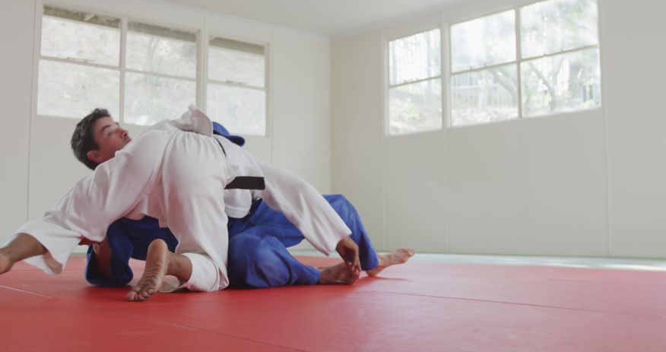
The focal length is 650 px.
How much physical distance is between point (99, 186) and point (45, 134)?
5.53 meters

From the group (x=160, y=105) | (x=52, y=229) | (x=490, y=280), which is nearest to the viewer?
(x=52, y=229)

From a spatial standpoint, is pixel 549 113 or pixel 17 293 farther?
pixel 549 113

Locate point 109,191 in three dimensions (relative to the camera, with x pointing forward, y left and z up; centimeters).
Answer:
(213, 73, -5)

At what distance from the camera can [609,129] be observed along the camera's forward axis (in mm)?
6644

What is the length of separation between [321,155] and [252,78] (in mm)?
1559

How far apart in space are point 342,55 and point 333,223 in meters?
7.40

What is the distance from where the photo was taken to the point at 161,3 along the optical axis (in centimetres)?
805

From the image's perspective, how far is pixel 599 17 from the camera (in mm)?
6739

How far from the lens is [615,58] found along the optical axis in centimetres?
663

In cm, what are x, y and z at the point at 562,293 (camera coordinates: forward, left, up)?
(249, -86, -44)

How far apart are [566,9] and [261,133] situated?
4.13 m

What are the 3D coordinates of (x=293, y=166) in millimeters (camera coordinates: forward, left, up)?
(9208, 553, 129)

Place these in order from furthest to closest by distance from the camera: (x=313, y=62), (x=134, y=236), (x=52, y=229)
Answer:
(x=313, y=62)
(x=134, y=236)
(x=52, y=229)

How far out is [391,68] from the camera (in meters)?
9.02

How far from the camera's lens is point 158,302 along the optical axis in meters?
2.07

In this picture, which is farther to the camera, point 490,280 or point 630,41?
point 630,41

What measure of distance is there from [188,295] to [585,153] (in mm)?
5566

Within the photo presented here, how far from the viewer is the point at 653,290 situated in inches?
105

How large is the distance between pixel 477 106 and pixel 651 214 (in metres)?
2.43

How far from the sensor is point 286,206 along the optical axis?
251 cm

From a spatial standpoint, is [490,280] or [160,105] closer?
[490,280]

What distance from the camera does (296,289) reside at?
2555 mm
